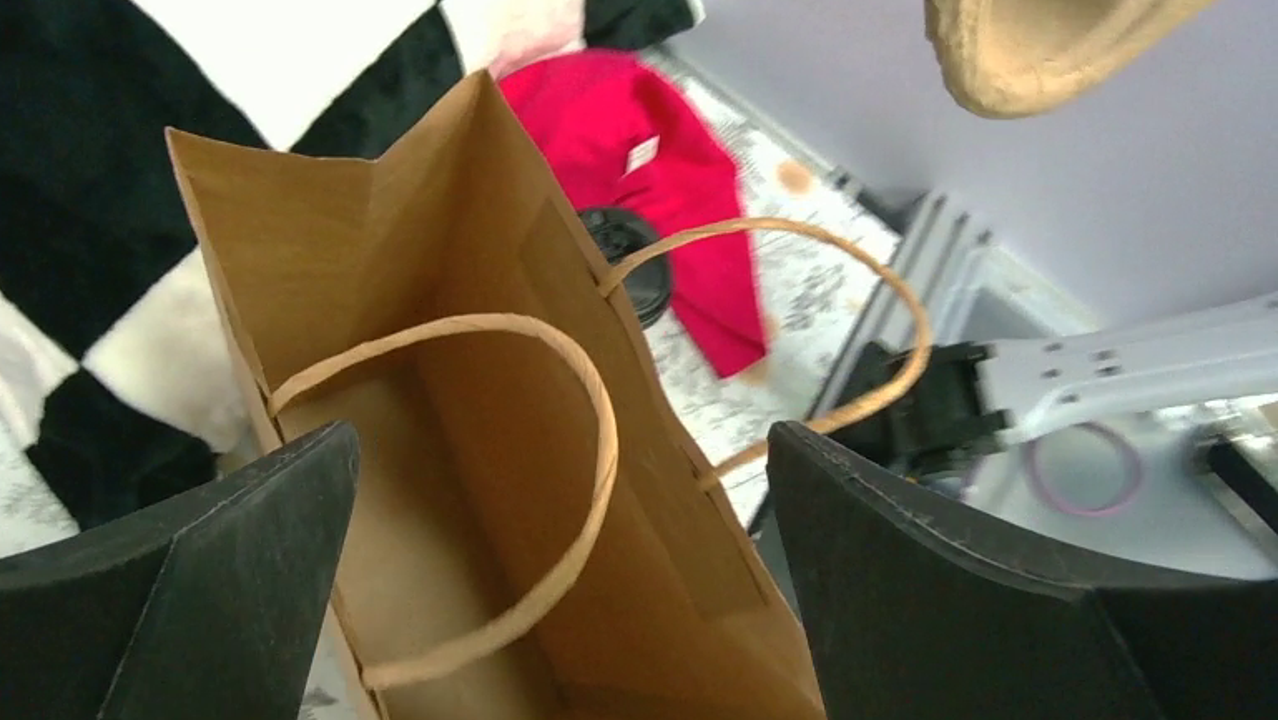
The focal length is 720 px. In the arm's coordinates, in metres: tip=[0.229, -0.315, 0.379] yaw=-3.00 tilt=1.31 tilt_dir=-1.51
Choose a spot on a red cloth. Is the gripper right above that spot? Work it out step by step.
Red cloth: at (590, 98)
Where the gripper would land: (418, 586)
Error right in the image ≈ 0.090 m
Error up in the image ≈ 0.348 m
Image right, in the arm's axes = (cos(yaw), sin(yaw)) = (cos(-3.00), sin(-3.00)) = (-0.990, -0.141)
Image up, in the arm's axes = (-sin(yaw), cos(yaw)) = (0.141, -0.990)
Move = error right · image right + error up · image up = 0.090 · (-0.990, -0.141) + 0.348 · (0.141, -0.990) = (-0.040, -0.357) m
New position = tip + move = (0.229, -0.315) + (-0.040, -0.357) = (0.189, -0.672) m
Length of the move = √((-0.040)² + (-0.357)²) = 0.359 m
Lined up (within 0.02 m)? 0.359 ≥ 0.02, so no
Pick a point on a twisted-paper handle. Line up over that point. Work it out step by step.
Twisted-paper handle: at (629, 265)
Where the gripper would land: (418, 586)
Error right in the image ≈ 0.035 m
Error up in the image ≈ 0.074 m
Image right, in the arm's axes = (cos(yaw), sin(yaw)) = (cos(-3.00), sin(-3.00)) = (-0.990, -0.141)
Image up, in the arm's axes = (-sin(yaw), cos(yaw)) = (0.141, -0.990)
Move = error right · image right + error up · image up = 0.035 · (-0.990, -0.141) + 0.074 · (0.141, -0.990) = (-0.024, -0.078) m
New position = tip + move = (0.229, -0.315) + (-0.024, -0.078) = (0.205, -0.393) m
Length of the move = √((-0.024)² + (-0.078)²) = 0.082 m
Lined up already (within 0.02 m)? 0.082 ≥ 0.02, so no
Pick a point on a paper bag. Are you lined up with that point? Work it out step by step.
Paper bag: at (354, 248)
Where the gripper would land: (418, 586)
Error right in the image ≈ -0.054 m
Error up in the image ≈ 0.106 m
Image right, in the arm's axes = (cos(yaw), sin(yaw)) = (cos(-3.00), sin(-3.00)) = (-0.990, -0.141)
Image up, in the arm's axes = (-sin(yaw), cos(yaw)) = (0.141, -0.990)
Move = error right · image right + error up · image up = -0.054 · (-0.990, -0.141) + 0.106 · (0.141, -0.990) = (0.068, -0.097) m
New position = tip + move = (0.229, -0.315) + (0.068, -0.097) = (0.297, -0.412) m
Length of the move = √(0.068² + (-0.097)²) = 0.118 m
Lined up (within 0.02 m)? 0.118 ≥ 0.02, so no
